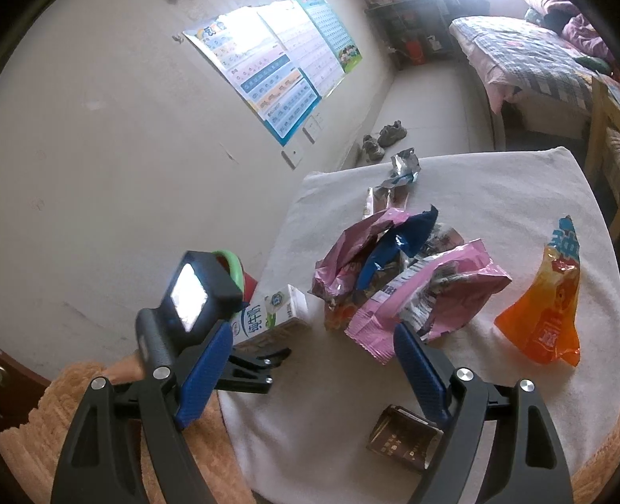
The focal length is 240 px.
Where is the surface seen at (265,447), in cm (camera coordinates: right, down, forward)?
(-5.6, 24.1, 22.8)

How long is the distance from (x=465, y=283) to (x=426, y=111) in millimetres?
1462

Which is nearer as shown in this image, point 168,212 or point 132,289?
point 132,289

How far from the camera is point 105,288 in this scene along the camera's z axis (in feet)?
1.399

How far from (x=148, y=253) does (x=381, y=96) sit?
5.795 ft

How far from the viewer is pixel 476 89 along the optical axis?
1.059 meters

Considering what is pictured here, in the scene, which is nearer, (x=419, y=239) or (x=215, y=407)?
(x=419, y=239)

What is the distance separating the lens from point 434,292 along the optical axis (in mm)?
171

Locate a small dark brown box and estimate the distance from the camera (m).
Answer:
(403, 437), 0.160 m

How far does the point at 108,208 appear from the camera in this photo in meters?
0.423

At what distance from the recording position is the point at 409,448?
0.490ft

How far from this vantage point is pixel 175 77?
1.596 ft

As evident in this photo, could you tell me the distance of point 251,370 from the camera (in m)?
0.208

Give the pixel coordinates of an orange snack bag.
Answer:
(550,311)

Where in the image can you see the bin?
[232, 267]

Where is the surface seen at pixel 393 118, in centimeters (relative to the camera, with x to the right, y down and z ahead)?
(52.2, -85.3, 131.3)

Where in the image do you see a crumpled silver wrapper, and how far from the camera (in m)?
[403, 168], 0.322 m

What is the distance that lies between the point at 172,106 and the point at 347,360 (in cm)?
72.1

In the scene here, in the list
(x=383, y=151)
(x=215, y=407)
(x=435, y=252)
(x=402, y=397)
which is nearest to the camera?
(x=402, y=397)

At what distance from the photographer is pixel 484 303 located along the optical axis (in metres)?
0.170

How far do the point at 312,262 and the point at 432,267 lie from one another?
20.5cm
